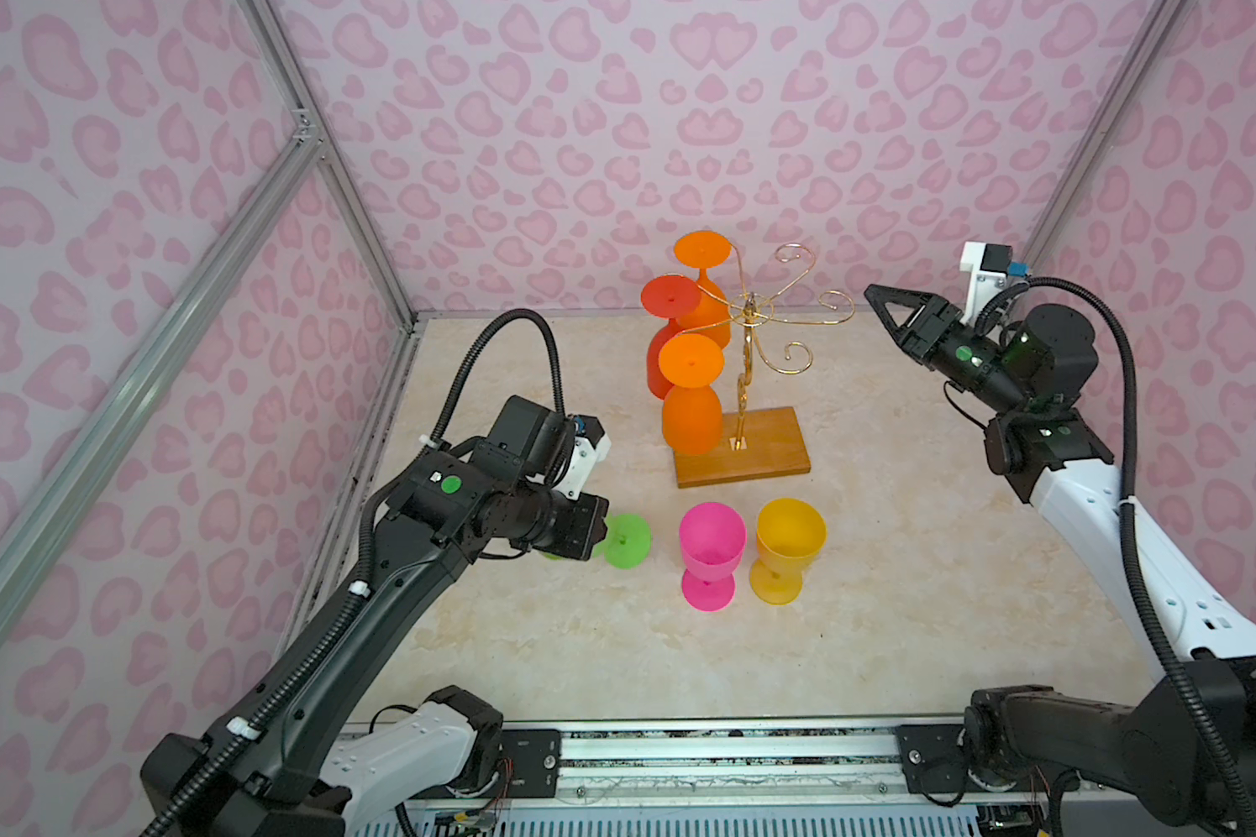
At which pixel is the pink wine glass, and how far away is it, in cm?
(712, 534), 82.0 cm
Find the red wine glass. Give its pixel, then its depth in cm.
(673, 298), 77.8 cm
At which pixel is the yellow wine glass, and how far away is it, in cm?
(790, 536), 82.9 cm
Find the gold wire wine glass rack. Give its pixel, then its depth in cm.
(752, 313), 78.8 cm
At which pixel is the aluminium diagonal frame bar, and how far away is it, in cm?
(2, 566), 50.4 cm
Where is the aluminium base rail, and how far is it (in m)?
(806, 773), 0.745 m
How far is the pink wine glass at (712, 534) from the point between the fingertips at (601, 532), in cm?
16.2
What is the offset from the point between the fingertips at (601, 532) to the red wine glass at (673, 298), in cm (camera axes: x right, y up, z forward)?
8.3, 27.8, 4.6
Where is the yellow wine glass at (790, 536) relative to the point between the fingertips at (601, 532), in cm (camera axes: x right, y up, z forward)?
23.7, -3.1, 9.7
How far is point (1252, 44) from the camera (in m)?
0.741
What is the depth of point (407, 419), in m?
1.081
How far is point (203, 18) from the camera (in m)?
0.750
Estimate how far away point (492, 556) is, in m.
0.610
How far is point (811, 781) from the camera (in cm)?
73.7
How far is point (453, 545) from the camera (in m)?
0.470
